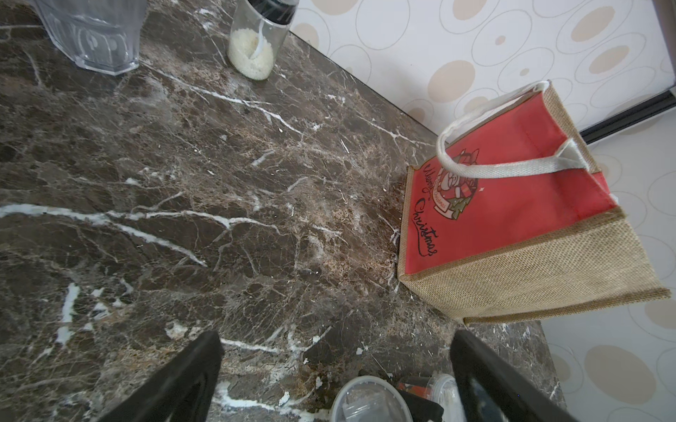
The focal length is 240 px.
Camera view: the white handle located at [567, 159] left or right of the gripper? right
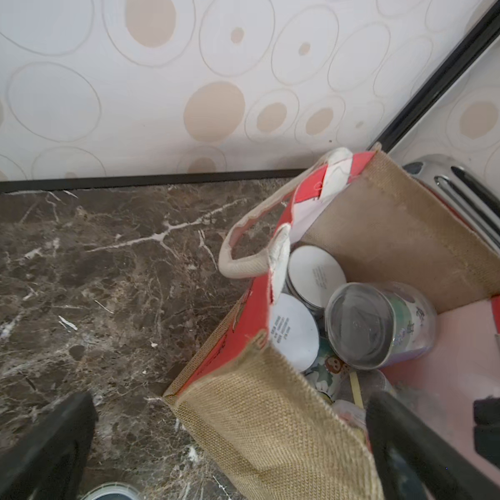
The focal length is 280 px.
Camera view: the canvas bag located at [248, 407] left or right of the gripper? right
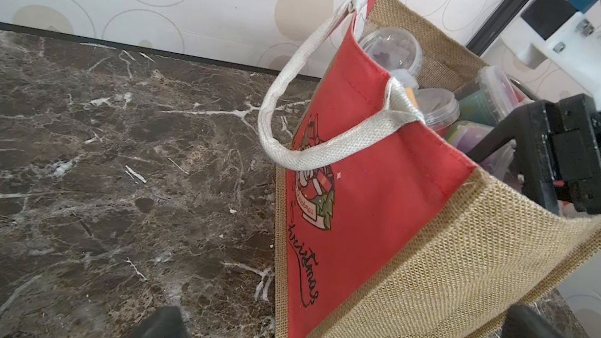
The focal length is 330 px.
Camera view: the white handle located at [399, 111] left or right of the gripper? right
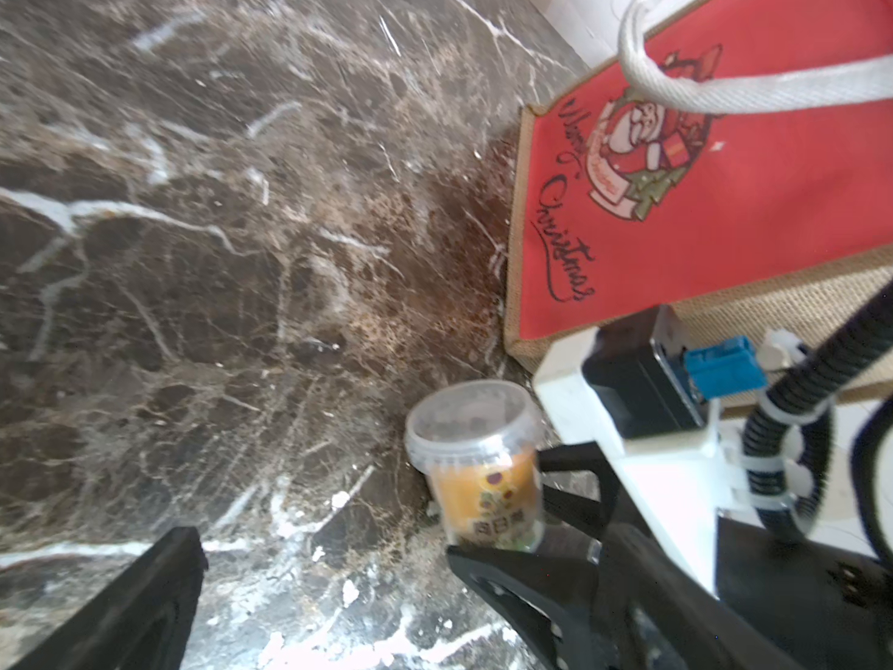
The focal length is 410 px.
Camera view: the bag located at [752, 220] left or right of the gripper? right
